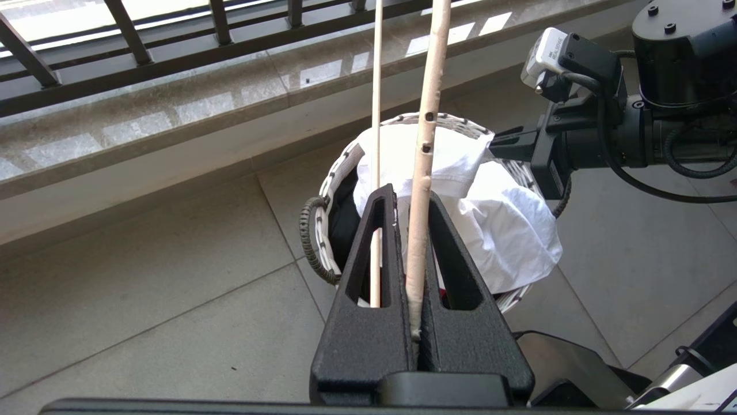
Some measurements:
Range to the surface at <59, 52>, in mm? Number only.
570
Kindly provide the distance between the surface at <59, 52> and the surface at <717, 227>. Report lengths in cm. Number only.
169.3
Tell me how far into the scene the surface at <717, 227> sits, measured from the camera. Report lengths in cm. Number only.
116.2
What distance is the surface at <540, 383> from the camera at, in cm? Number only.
63.9
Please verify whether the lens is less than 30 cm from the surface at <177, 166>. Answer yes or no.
No.
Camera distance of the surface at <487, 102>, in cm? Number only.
113.3
